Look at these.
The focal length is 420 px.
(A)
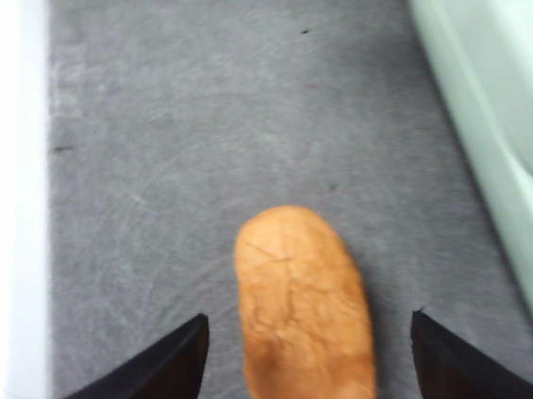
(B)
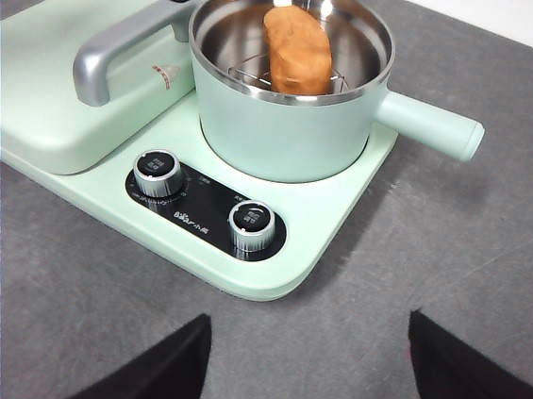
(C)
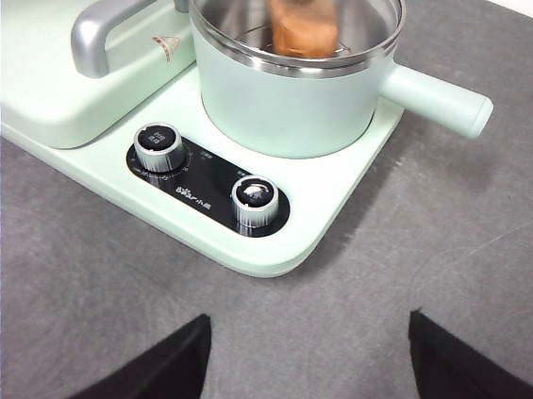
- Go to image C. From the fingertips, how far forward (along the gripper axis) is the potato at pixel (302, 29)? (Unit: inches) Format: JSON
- {"value_in": 9.3}
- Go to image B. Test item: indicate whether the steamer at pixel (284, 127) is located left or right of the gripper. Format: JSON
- {"value": "left"}
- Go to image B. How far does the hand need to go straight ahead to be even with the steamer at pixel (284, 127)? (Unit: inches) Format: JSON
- {"value_in": 7.9}
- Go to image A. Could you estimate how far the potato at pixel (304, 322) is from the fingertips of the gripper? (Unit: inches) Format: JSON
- {"value_in": 1.0}
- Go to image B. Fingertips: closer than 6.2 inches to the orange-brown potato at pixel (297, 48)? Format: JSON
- {"value": false}
